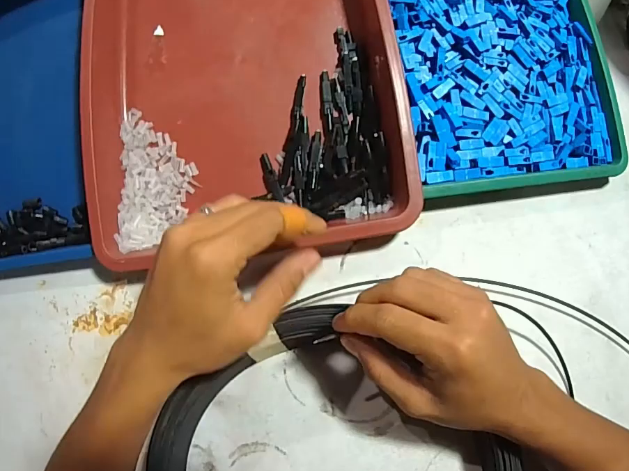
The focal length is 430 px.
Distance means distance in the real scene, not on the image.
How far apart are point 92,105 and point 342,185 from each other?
224 millimetres

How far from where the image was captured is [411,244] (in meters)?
0.352

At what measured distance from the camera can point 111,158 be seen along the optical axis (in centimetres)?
33.9

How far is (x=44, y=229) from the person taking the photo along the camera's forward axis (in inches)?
14.22

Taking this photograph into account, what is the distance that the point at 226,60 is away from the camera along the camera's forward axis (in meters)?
0.361

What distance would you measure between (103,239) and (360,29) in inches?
11.29

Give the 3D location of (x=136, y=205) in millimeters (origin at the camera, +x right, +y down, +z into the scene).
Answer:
(-155, -26, 352)

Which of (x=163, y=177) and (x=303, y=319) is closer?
(x=303, y=319)

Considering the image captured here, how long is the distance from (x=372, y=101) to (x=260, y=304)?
0.208m

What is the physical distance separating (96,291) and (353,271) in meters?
0.230

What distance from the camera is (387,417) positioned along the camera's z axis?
0.300 metres

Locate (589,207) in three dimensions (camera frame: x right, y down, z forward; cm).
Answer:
(26.4, -2.7, 35.2)

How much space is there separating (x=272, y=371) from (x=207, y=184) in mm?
168

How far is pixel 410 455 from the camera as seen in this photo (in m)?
0.286

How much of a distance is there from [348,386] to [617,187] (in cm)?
33.1

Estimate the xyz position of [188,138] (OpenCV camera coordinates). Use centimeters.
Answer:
(-11.2, -8.6, 36.4)

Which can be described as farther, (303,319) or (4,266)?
(4,266)

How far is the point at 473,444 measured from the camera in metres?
0.282

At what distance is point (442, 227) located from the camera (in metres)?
0.357

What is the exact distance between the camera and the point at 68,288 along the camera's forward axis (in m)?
0.353
